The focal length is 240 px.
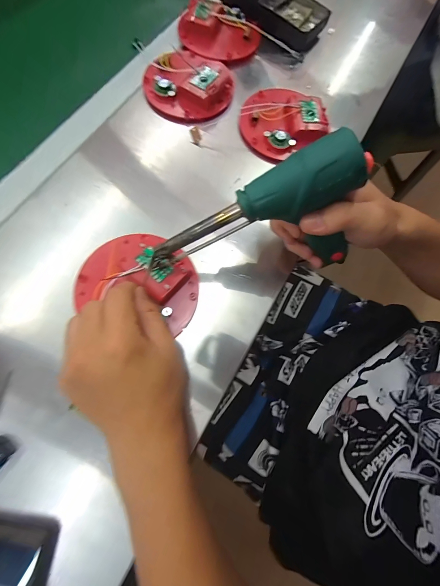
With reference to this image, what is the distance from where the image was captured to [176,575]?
168mm

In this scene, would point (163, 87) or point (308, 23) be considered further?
point (308, 23)

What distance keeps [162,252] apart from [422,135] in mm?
957

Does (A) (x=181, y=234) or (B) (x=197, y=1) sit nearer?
(A) (x=181, y=234)

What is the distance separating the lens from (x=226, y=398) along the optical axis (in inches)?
13.33

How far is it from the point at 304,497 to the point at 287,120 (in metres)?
0.452

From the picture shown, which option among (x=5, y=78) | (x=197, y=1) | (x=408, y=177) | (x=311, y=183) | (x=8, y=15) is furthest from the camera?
(x=408, y=177)

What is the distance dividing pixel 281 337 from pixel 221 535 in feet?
0.955

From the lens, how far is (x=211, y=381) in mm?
347

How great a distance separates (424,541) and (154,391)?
25.2 centimetres

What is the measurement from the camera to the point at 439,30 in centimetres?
58.6

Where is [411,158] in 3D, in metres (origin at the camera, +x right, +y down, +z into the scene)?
(0.733, -0.517, 0.925)

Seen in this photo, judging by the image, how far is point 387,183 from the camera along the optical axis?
3.621ft

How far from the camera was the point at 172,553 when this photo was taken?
17.0cm

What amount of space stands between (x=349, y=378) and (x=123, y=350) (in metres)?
0.260

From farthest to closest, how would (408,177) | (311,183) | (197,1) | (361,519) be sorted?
(408,177) > (197,1) > (361,519) > (311,183)

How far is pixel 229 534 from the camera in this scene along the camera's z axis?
342 millimetres

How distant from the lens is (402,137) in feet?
2.422

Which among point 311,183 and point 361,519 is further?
point 361,519

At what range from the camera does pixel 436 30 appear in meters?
0.590

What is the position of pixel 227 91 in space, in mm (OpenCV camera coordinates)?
(10, -272, 325)

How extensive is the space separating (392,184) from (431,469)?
125.6cm

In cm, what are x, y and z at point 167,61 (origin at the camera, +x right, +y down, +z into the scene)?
(-7.1, -31.4, 32.8)
